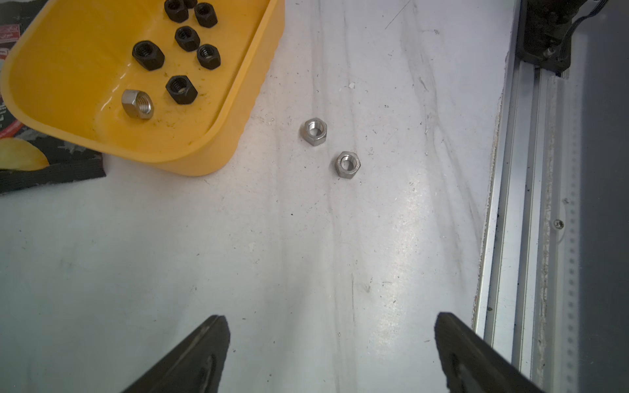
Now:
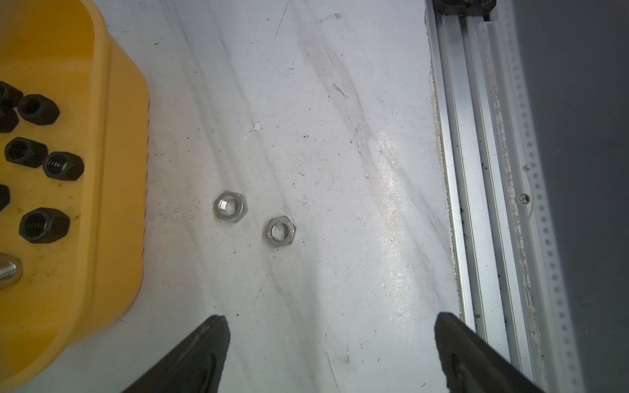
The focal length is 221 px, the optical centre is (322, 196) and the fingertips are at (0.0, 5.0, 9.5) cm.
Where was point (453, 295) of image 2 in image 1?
[474, 278]
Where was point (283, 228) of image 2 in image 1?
[349, 163]
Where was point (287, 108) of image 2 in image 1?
[378, 81]
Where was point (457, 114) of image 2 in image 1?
[514, 137]
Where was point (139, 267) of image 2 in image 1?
[233, 148]
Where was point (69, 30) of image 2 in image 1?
out of view
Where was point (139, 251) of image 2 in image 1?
[238, 136]
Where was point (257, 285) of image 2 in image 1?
[314, 199]
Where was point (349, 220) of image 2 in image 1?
[402, 180]
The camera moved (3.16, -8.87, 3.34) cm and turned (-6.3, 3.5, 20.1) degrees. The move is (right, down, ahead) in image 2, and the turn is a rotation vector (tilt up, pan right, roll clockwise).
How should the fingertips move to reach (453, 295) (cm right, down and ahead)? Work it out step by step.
Match in image 1: (474, 278)
Lens distortion: small
Without the rotation = (474, 278) rotated by (6.3, -3.5, -20.1) degrees = (466, 198)
Parallax in y = 198 - 295 = -97 px
Pixels from centre = 198 - 196 = 2 px
Depth = (focal length * move down - pixels from centre * move ahead) / parallax = (221 * (-8.87) - 2 * 3.34) / (-97) = (-1960.27 - 6.68) / (-97) = -1966.95 / (-97) = 20.3 cm
Right of the camera ~ 12.1 cm
Down from the camera ~ 8.5 cm
Offset = (right, down, depth) - fingertips = (12.1, 8.5, 20.3) - (0.0, 5.0, 9.5) = (12.1, 3.5, 10.8) cm
If I closed now, would that point be between the fingertips? no
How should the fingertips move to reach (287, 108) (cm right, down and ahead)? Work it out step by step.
Match in image 1: (378, 81)
Lens distortion: small
Without the rotation = (378, 81) rotated by (6.3, -3.5, -20.1) degrees = (318, 39)
Parallax in y = 39 - 108 = -69 px
Pixels from centre = 39 - 196 = -157 px
Depth = (focal length * move down - pixels from centre * move ahead) / parallax = (221 * (-8.87) - (-157) * 3.34) / (-69) = (-1960.27 - (-524.38)) / (-69) = -1435.89 / (-69) = 20.8 cm
Right of the camera ~ -3.3 cm
Down from the camera ~ -7.8 cm
Offset = (right, down, depth) - fingertips = (-3.3, -7.8, 20.8) - (0.0, 5.0, 9.5) = (-3.3, -12.8, 11.3) cm
If I closed now, would that point be between the fingertips? no
